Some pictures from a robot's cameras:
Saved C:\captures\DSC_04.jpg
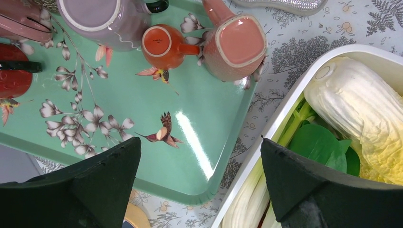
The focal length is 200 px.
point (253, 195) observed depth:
31.4 cm
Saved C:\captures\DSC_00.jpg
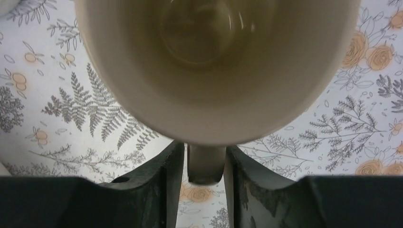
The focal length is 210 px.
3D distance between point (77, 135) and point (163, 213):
18.0 cm
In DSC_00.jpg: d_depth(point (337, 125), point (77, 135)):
3.4 cm
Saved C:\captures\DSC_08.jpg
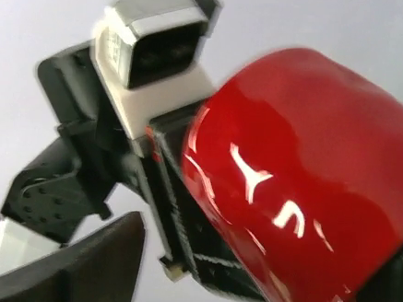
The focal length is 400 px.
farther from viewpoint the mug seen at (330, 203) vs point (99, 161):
point (99, 161)
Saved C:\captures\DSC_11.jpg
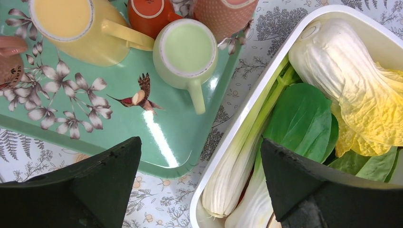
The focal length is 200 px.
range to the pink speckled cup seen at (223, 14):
21.5 cm
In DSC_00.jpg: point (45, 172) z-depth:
23.1 cm
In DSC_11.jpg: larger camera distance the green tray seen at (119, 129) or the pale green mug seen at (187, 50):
the green tray
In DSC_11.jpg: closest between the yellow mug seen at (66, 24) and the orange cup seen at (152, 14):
the yellow mug
